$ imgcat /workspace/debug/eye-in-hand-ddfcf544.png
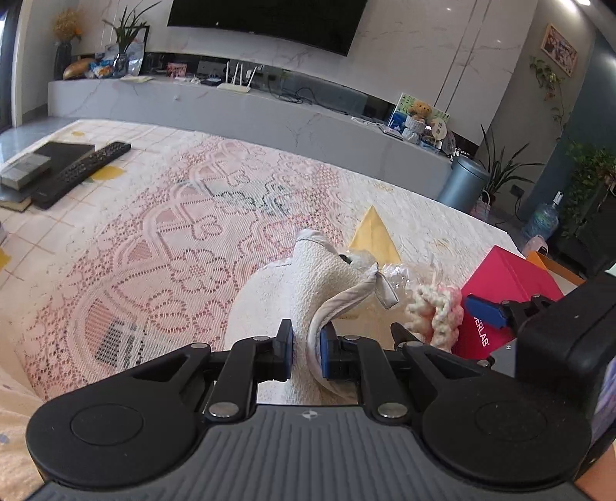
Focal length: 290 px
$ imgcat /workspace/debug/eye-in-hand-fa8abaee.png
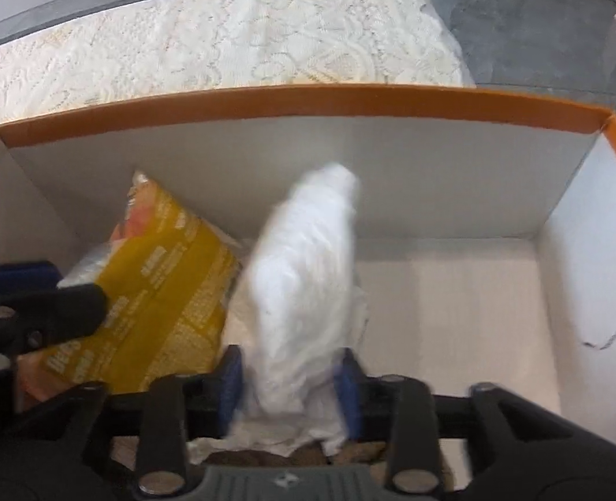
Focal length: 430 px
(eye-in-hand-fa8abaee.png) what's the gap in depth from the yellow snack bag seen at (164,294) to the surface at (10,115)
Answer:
16.4 cm.
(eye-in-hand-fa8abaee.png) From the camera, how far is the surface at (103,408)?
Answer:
7.6 cm.
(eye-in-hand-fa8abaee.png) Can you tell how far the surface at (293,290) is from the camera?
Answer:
13.3 cm.
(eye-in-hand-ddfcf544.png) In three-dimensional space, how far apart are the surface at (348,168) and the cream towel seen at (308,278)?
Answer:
171.4 cm.
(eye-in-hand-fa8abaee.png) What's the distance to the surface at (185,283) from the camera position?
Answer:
17.7 cm.
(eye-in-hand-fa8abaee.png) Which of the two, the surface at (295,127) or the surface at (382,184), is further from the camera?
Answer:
The surface at (382,184).
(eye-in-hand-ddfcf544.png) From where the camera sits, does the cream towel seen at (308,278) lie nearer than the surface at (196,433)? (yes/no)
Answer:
No.
